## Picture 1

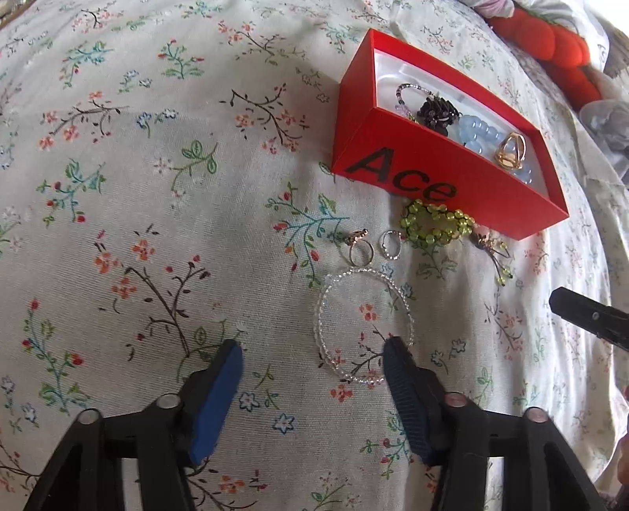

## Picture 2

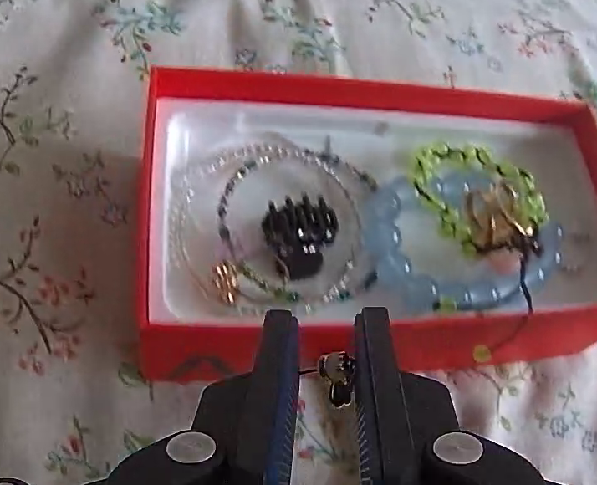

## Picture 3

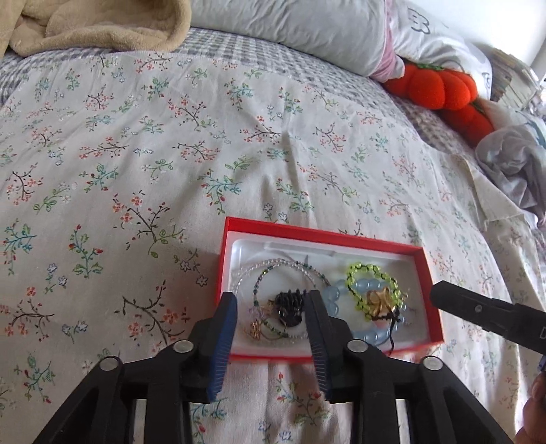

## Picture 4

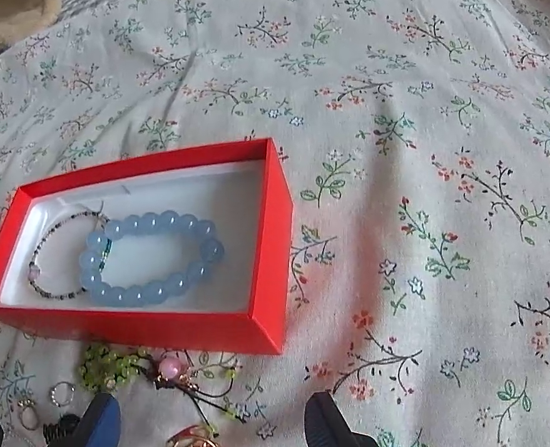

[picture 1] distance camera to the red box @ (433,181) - 160 mm.
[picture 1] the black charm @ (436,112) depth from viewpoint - 144 mm.
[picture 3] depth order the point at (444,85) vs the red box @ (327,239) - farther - The point at (444,85).
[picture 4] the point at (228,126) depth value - 280 mm.
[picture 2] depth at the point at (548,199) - 229 mm.
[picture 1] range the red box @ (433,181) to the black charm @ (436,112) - 43 mm.
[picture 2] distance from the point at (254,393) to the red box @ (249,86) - 139 mm.
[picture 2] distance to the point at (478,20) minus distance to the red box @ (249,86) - 122 mm.
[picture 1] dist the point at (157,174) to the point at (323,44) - 179 mm.
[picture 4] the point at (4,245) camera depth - 207 mm.
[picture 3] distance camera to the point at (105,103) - 297 mm.
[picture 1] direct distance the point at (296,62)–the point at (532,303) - 275 mm.
